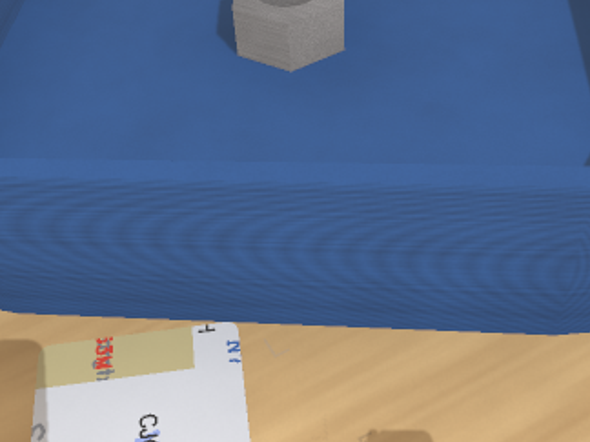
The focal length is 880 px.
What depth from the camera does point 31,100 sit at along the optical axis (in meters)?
0.305

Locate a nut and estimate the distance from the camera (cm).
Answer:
(295, 26), 29.6 cm

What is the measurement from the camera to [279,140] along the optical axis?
284 mm

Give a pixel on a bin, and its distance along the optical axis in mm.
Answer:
(457, 48), 312 mm

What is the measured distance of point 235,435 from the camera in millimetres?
215

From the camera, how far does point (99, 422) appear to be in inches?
8.64

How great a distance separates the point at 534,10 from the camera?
0.325 metres

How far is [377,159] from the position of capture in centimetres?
27.6
